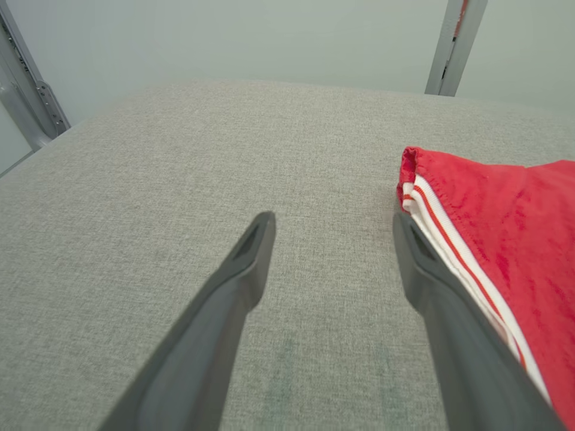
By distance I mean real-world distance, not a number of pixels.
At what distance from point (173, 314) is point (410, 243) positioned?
0.447 feet

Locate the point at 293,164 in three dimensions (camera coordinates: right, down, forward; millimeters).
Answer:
(6, -45, 254)

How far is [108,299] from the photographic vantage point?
6.97 inches

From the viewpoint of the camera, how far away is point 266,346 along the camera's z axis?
0.503 feet

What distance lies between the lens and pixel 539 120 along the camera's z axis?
1.005ft

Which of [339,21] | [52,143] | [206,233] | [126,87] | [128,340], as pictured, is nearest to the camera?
[128,340]

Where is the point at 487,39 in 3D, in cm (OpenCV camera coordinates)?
(41.9, -37.1, 54.1)

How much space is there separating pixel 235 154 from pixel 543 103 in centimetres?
76.8

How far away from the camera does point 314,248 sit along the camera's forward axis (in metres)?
0.191

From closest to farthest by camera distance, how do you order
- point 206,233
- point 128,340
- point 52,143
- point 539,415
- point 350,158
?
point 539,415 → point 128,340 → point 206,233 → point 350,158 → point 52,143

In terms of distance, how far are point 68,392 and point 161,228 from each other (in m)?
0.100

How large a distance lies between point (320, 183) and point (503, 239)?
132mm

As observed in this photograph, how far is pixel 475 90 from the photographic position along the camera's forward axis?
61.5 cm

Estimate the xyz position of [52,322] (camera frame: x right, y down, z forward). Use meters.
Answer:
(-0.126, 0.058, 0.169)

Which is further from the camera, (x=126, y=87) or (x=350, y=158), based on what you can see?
(x=126, y=87)

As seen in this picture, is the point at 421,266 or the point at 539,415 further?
the point at 421,266

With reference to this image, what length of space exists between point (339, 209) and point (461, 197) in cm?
8.3

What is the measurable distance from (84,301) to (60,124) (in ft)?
2.860

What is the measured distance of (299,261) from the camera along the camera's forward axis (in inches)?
7.27

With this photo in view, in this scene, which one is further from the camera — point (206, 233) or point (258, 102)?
point (258, 102)

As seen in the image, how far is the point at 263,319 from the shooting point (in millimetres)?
163

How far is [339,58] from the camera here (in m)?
0.620

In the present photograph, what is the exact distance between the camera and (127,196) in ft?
0.778
